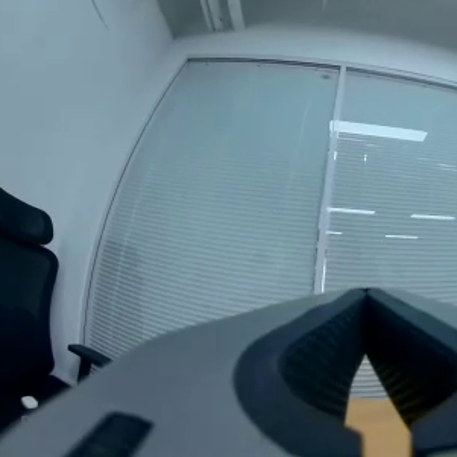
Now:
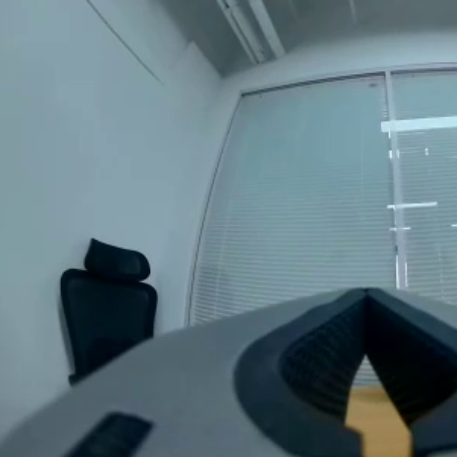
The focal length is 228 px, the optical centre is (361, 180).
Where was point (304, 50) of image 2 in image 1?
[264, 29]
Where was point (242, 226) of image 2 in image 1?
[155, 202]
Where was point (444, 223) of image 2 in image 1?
[376, 234]
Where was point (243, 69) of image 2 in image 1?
[197, 33]
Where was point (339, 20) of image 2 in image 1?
[310, 8]
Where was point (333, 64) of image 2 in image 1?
[291, 49]
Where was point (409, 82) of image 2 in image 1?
[362, 82]
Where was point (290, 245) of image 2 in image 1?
[203, 231]
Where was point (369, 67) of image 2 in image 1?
[326, 59]
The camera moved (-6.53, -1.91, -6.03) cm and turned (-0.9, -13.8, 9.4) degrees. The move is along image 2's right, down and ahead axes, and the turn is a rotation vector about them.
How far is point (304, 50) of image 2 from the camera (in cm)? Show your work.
In image 1: (264, 29)
Lens distortion: too large to triangulate
Depth ≈ 157.4 cm
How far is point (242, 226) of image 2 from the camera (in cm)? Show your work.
In image 1: (155, 202)
Lens distortion: too large to triangulate
Depth ≈ 107.2 cm
